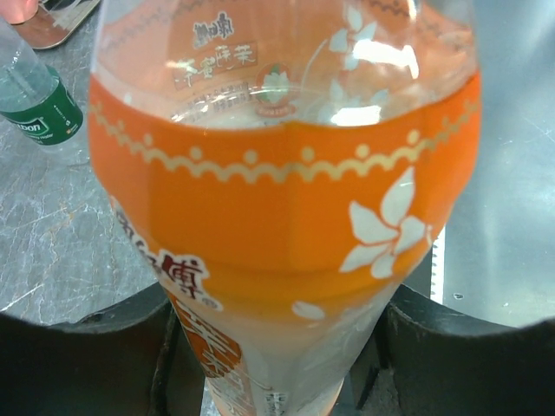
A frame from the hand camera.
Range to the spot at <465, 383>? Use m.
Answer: 0.050 meters, roughly.
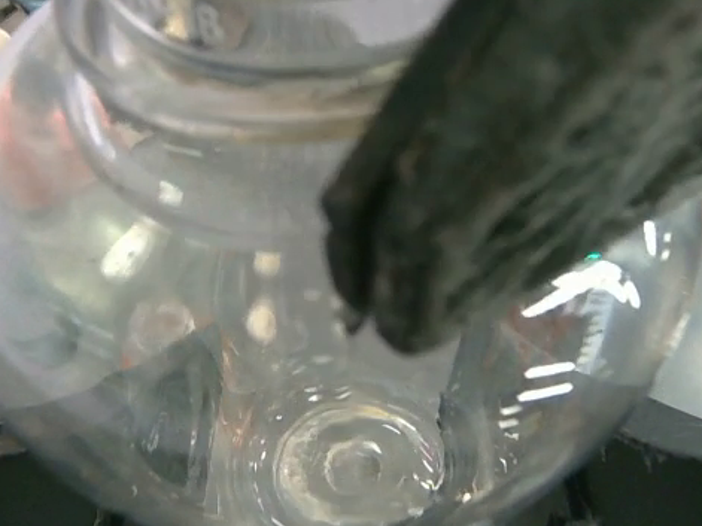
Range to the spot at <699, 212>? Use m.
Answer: 0.665 meters, roughly.
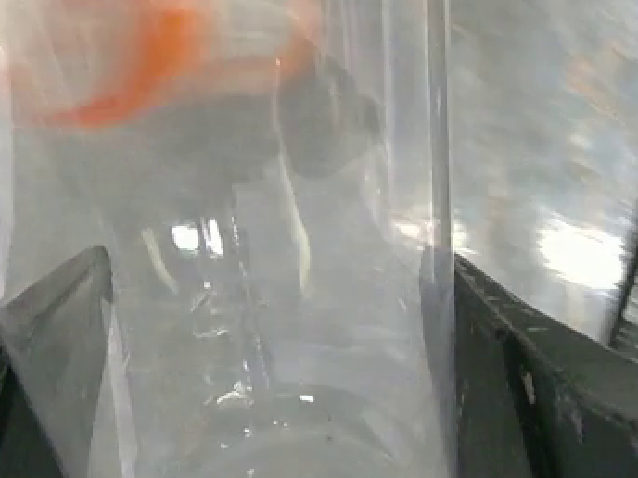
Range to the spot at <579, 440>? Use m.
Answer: 0.081 meters, roughly.
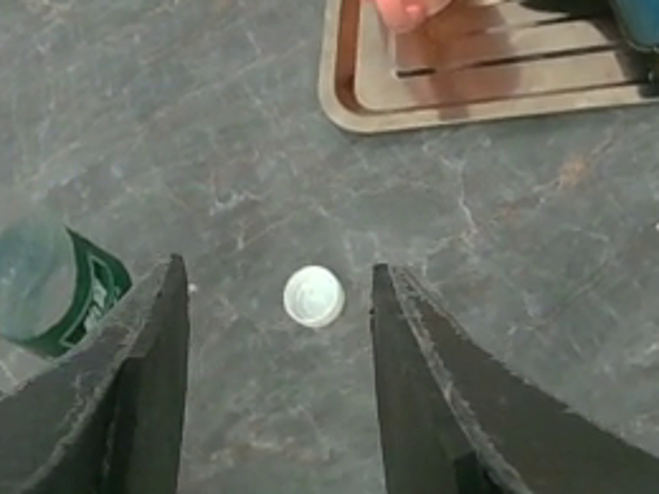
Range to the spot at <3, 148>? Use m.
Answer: 0.695 meters, roughly.
